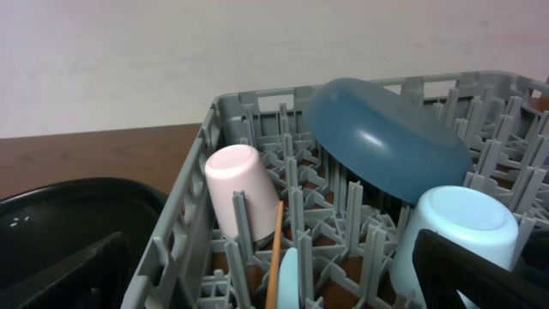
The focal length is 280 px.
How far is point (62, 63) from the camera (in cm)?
56.6
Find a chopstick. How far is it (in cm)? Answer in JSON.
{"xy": [275, 258], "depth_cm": 24.9}
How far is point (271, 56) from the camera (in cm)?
55.5
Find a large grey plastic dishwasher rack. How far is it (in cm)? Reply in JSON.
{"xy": [485, 110], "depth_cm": 46.4}
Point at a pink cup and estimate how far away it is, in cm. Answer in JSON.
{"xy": [235, 168], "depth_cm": 26.2}
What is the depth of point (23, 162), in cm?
53.6
